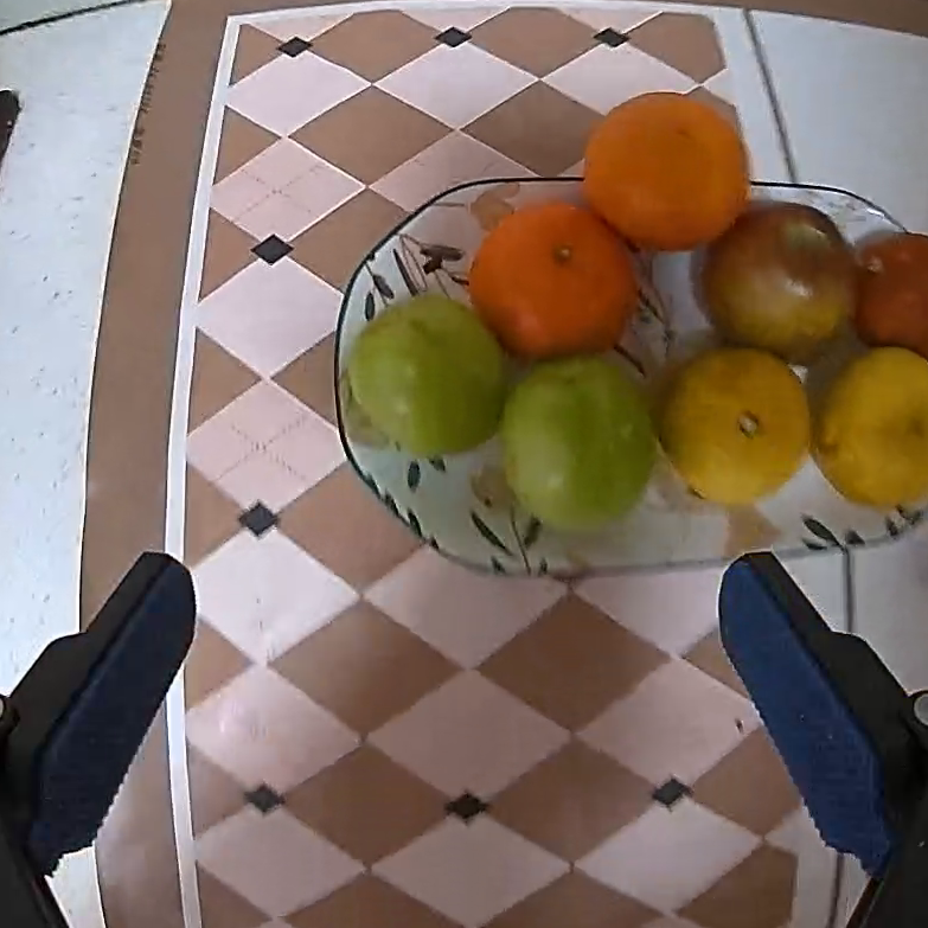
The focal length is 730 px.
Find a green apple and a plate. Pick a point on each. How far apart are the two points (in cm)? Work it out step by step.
Green apple: pixel (424, 366), depth ≈ 23.8 cm
Plate: pixel (458, 505), depth ≈ 27.2 cm
Offset across the image ≈ 5.4 cm
Depth offset = 27.2 − 23.8 = 3.4 cm
Straight-line distance = √(offset across the image² + depth offset²) = √(5.4² + 3.4²) = 6.4 cm
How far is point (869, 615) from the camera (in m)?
0.266
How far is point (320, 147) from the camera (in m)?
0.334
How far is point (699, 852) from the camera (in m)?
0.240
